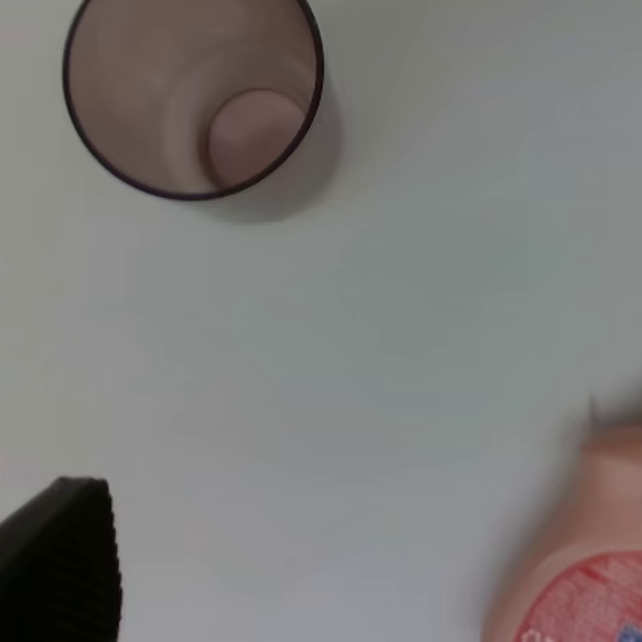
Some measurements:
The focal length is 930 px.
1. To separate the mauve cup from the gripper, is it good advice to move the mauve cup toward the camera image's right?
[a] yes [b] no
b
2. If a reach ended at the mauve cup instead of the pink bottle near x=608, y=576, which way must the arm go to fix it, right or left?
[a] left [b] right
b
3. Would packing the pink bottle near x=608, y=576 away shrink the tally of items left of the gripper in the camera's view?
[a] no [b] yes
a
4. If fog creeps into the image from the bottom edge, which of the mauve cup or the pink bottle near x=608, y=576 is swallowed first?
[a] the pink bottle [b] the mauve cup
a
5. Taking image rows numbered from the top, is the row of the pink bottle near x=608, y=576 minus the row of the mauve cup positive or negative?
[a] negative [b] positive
b
